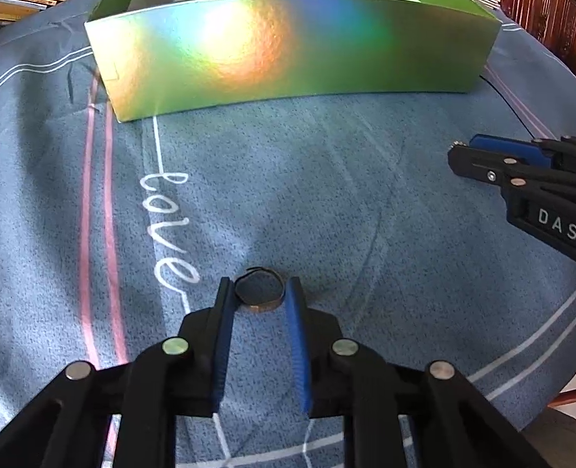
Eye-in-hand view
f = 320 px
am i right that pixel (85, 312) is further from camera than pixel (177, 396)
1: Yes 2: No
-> 1: Yes
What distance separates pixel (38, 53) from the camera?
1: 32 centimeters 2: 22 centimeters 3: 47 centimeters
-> 2: 22 centimeters
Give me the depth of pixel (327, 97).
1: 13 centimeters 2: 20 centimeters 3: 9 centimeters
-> 2: 20 centimeters
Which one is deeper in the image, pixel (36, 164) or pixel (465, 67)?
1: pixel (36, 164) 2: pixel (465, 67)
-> 2: pixel (465, 67)
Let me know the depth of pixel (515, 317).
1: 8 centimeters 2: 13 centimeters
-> 2: 13 centimeters
